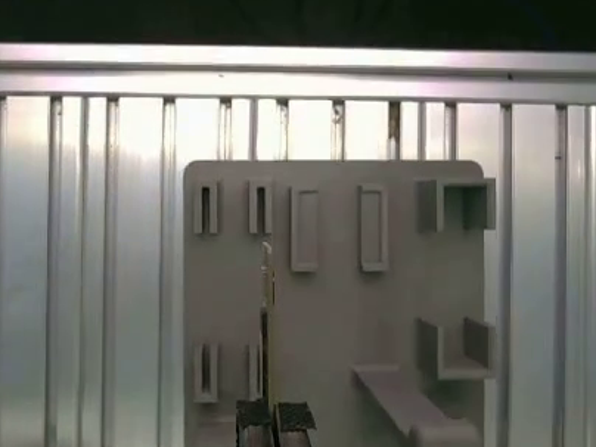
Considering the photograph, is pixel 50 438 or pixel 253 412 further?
pixel 50 438

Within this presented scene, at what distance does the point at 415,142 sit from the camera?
1.384 ft

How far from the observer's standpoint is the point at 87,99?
398 millimetres

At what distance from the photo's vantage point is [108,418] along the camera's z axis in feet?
1.32

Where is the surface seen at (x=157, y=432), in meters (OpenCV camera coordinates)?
(-0.099, 0.147, 0.405)

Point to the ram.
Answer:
[267,313]

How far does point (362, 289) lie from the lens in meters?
0.41

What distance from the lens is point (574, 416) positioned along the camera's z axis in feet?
1.44

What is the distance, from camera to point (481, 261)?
0.42 m

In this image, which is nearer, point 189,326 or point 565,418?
point 189,326

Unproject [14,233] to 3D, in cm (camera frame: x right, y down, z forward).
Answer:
(-19.9, 0.7, 39.1)

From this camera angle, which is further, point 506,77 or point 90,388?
point 506,77

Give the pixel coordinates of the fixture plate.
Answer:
(332,283)

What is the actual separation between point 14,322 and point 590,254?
410 mm

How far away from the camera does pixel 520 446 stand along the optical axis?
433 millimetres

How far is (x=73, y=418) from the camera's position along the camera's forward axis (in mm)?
398

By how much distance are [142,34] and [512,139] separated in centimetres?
98.1

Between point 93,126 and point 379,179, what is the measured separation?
0.667 ft

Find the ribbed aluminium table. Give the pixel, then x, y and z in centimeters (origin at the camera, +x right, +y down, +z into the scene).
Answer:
(30, 283), at (-18.7, 4.3, 39.2)

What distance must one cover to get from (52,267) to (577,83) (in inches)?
15.54
